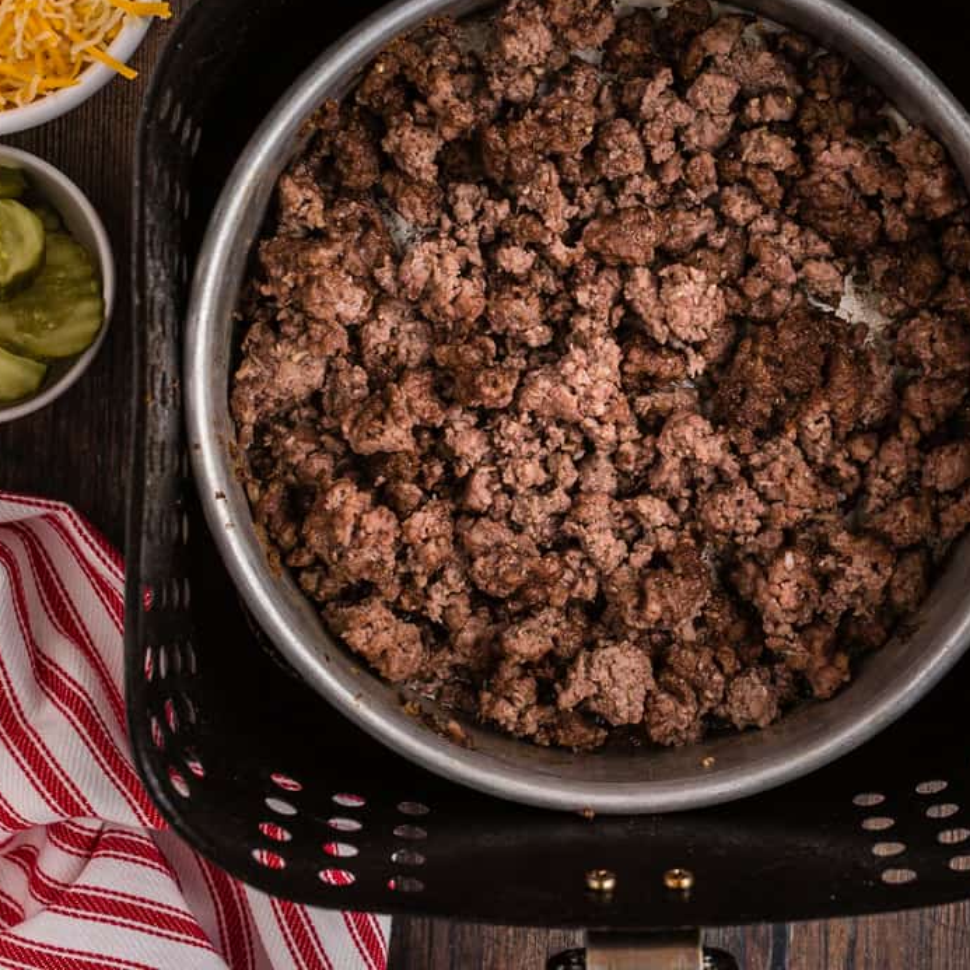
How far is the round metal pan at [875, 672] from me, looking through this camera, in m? 0.465 metres.
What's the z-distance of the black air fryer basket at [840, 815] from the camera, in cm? 45.9 centimetres.
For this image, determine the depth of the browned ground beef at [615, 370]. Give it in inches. 18.3 inches.
